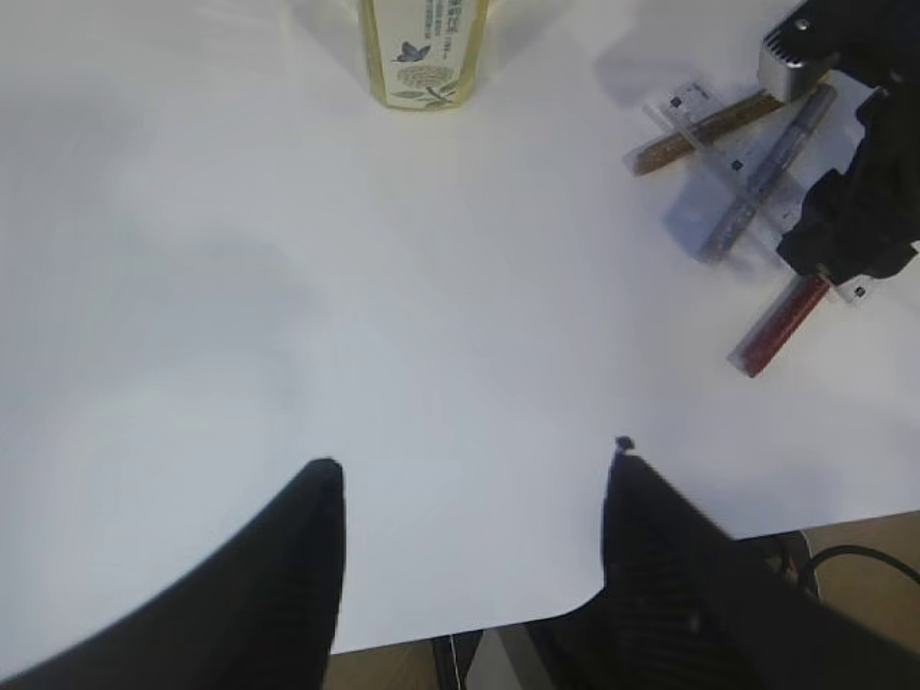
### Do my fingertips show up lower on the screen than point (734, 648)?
no

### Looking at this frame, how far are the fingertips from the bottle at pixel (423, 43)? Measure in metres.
0.263 metres

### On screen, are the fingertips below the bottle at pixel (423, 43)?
yes

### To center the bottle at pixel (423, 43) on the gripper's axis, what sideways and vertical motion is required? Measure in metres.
left by 0.021 metres, up by 0.075 metres

